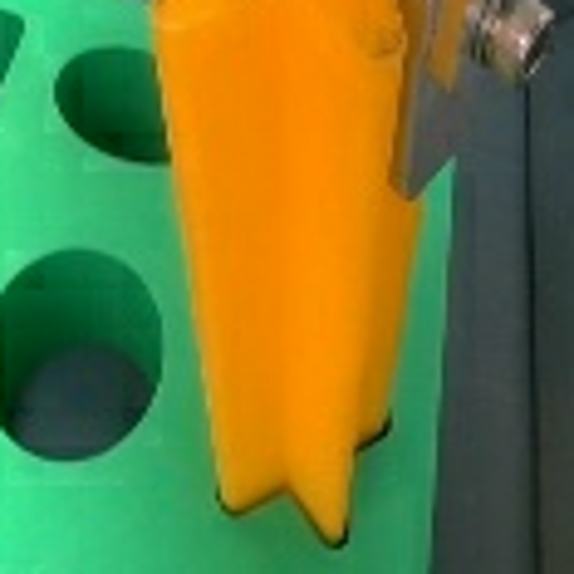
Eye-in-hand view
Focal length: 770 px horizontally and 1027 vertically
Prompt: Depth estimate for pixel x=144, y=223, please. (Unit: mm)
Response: Its depth is about 251 mm.

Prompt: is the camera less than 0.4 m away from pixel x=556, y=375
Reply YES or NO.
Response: YES

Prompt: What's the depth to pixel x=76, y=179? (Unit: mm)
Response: Maybe 253 mm.

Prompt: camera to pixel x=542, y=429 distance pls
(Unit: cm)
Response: Maybe 29.5 cm.

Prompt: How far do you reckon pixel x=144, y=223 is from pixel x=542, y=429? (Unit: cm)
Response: About 16.1 cm apart.

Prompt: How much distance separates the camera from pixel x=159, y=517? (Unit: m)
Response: Maybe 0.217 m.

